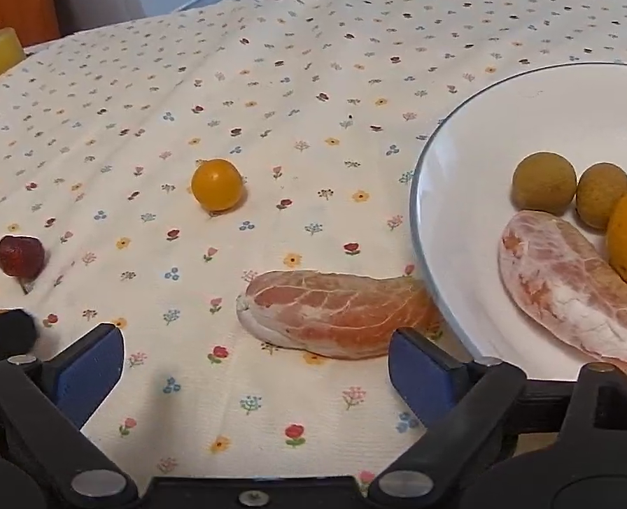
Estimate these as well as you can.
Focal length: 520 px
Work out how far the peeled pomelo segment at pixel <582, 293> is from the camera's viewpoint. A rough figure will do.
0.15 m

The spot at pixel <198, 220> — depth? A rough figure will do.
0.25 m

What distance is there between the peeled pomelo segment at pixel <582, 293> and the spot at pixel <325, 113>? A rough figure will do.
0.19 m

Depth estimate for the white plate at pixel <470, 139>, please. A rough figure will do.
0.21 m

